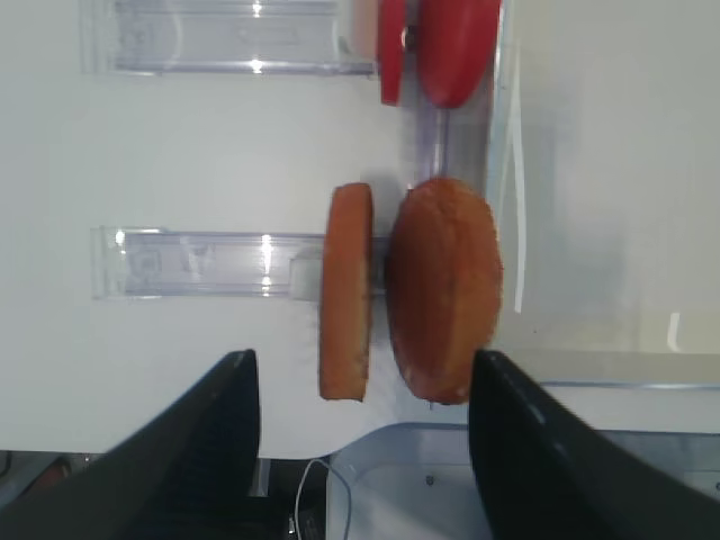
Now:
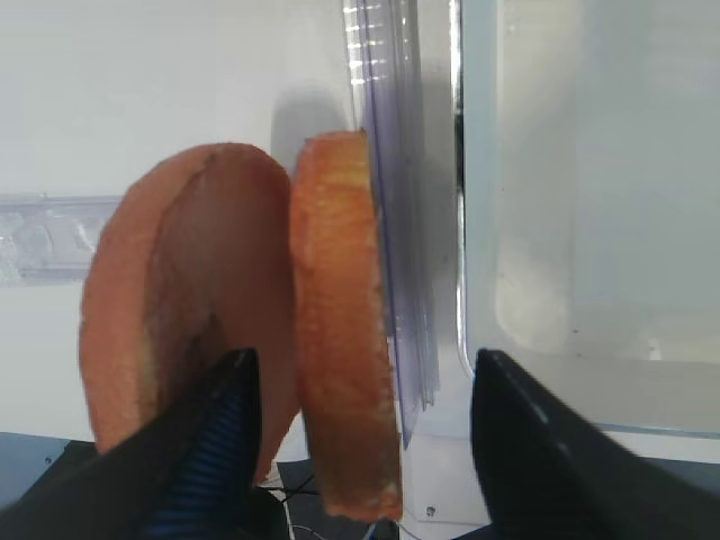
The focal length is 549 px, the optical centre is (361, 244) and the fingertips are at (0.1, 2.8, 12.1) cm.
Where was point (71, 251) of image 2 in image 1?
[175, 272]
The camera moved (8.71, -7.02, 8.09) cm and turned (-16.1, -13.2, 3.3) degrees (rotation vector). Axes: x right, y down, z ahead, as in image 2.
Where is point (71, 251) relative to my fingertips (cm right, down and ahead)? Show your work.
Match in image 1: (175, 272)
Lens distortion: small
Without the rotation = (175, 272) rotated by (16.1, 13.2, -3.3) degrees = (303, 124)
Disparity in x = 303 - 71 = 232 px
Pixels from centre = 303 - 361 = -58 px
Depth = (focal length · move right - pixels from centre · move ahead) / disparity = (549 · 8.71 - (-58) · 8.09) / 232 = (4781.79 - (-469.22)) / 232 = 5251.01 / 232 = 22.6 cm
Right of the camera = (x - centre x) · depth / focal length = (71 - 361) · 22.6 / 549 = -11.9 cm
Down from the camera = (y - centre y) · depth / focal length = (251 - 244) · 22.6 / 549 = 0.3 cm
Offset = (right, down, depth) - fingertips = (-11.9, 0.3, 22.6) - (0.1, 2.8, 12.1) = (-12.0, -2.5, 10.5) cm
Would the fingertips close on that exact spot? no
